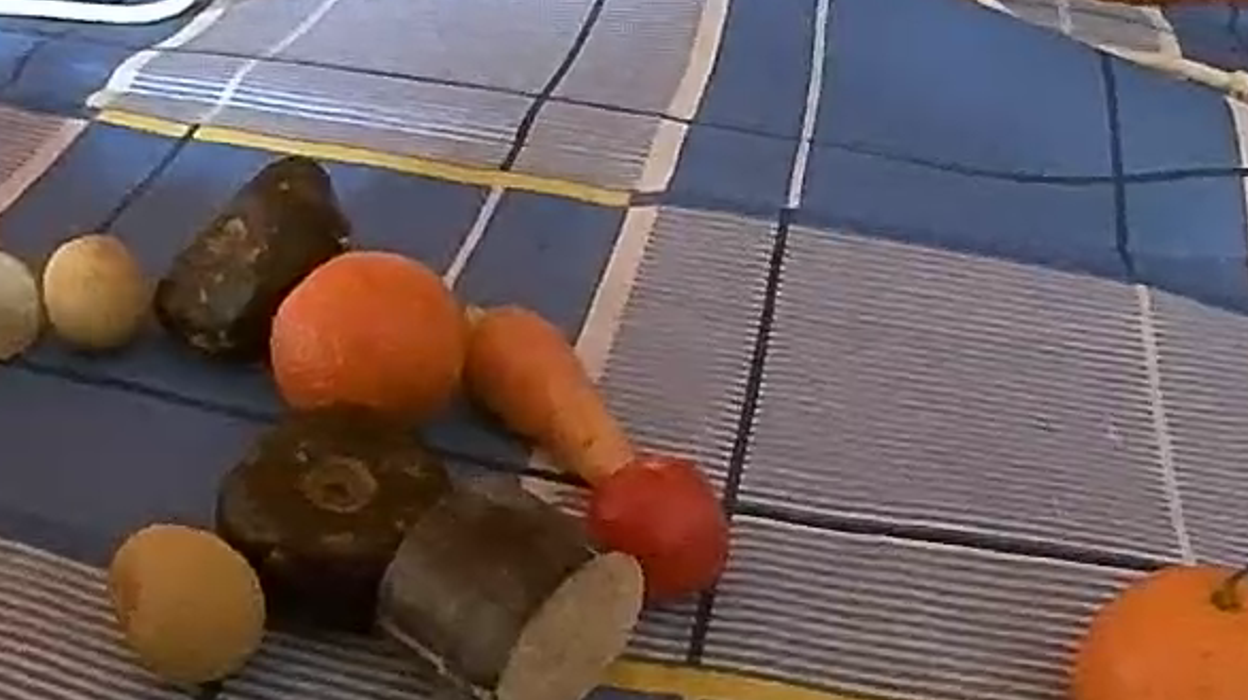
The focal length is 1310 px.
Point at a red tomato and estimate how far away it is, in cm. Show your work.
Position in the image: (663, 526)
Opposite edges: (620, 471), (715, 583)
Apparent span = sqrt((715 - 620)^2 + (583 - 471)^2) = 147 px
Real span: about 2.6 cm
Distance from the camera = focal length * real span / apparent span = 1310 * 2.6 / 147 = 23.2 cm
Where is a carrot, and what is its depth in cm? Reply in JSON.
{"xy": [556, 390], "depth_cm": 26.0}
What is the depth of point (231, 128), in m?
0.359
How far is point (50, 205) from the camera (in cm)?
32.3
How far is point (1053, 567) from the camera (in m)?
0.249
